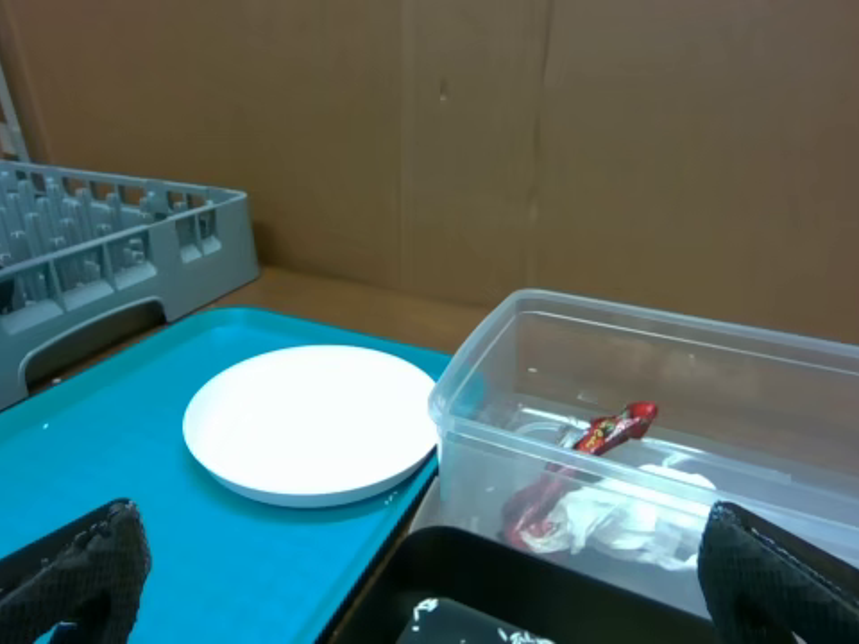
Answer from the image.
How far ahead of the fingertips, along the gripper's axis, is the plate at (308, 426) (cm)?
About 28.0 cm.
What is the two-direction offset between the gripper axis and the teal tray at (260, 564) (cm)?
8.9 cm to the left, 18.1 cm down.
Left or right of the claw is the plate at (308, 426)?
Left.
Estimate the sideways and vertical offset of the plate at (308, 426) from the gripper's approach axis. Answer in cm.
8.4 cm to the left, 17.5 cm down.
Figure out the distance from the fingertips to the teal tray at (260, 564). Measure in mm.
About 257 mm.
